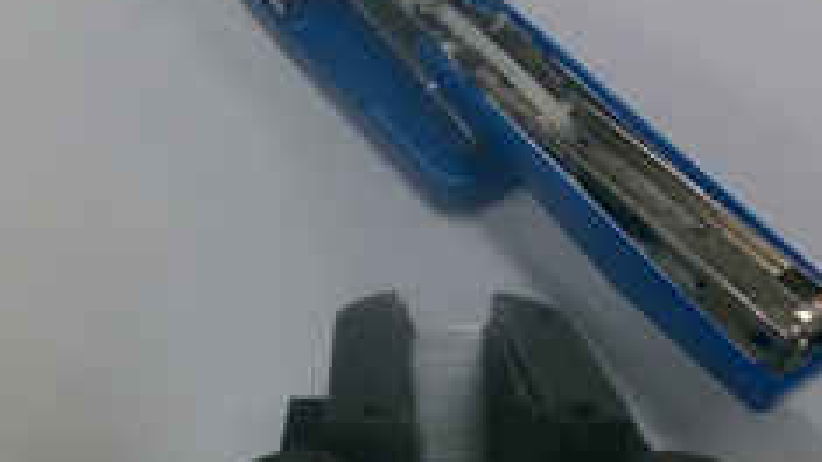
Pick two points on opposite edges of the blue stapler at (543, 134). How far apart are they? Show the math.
Real size ≈ 4.0 cm
Edges: (484, 202), (593, 79)
Size in pixels = √((593 - 484)² + (202 - 79)²) = 164 px
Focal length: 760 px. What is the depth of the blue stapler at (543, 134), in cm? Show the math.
Depth = focal length × real size / size in pixels = 760 × 4.0 / 164 = 18.5 cm
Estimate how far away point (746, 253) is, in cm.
13.7
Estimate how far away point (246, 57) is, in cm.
23.2
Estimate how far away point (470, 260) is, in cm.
18.8
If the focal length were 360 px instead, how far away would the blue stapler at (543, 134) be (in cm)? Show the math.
Depth = focal length × real size / size in pixels = 360 × 4.0 / 164 = 8.8 cm
